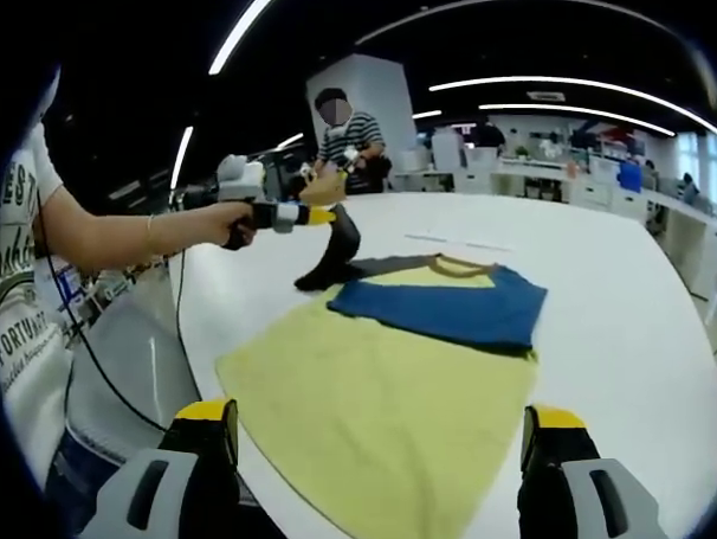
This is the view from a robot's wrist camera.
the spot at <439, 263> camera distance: 44.1 cm
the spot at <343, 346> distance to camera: 30.2 cm
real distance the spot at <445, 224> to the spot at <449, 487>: 63.6 cm
